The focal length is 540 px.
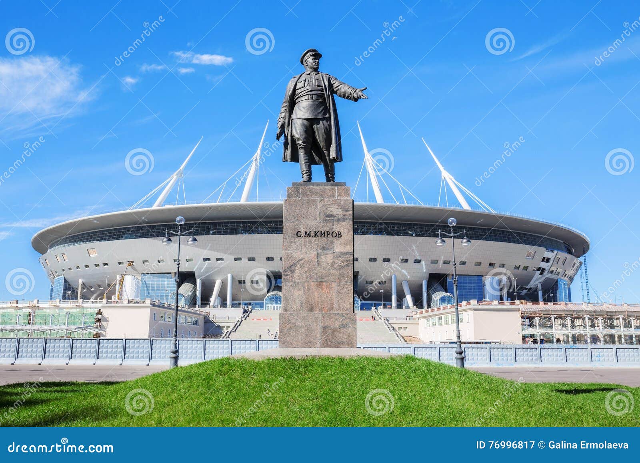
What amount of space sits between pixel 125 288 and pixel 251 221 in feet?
72.3

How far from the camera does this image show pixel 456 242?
73812 mm

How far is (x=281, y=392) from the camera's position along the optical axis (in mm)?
8438

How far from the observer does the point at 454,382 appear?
9.01m

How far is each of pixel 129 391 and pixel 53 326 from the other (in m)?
45.2

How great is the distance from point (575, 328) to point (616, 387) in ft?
131

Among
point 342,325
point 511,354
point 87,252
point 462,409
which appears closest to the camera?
point 462,409

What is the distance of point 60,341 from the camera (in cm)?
2825

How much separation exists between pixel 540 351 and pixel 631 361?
4624 mm

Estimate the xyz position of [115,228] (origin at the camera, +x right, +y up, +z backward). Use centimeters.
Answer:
(-2950, 43, -7800)

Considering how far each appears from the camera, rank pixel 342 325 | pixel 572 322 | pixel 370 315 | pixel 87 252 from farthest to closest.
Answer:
pixel 87 252, pixel 370 315, pixel 572 322, pixel 342 325

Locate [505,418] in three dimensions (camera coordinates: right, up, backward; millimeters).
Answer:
(2621, -2649, -7664)

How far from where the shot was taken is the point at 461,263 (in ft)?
251

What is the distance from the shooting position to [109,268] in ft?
260

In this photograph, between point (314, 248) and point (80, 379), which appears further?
point (80, 379)

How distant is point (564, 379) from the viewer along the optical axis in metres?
19.1

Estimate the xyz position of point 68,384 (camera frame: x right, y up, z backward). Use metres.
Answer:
(-6.35, -3.86, -13.67)

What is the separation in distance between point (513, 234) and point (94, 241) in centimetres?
6012

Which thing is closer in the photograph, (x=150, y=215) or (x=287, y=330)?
(x=287, y=330)

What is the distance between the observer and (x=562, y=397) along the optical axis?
32.7 feet

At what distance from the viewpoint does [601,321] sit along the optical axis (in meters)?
49.8

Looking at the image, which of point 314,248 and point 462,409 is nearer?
point 462,409

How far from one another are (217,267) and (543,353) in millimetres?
55645
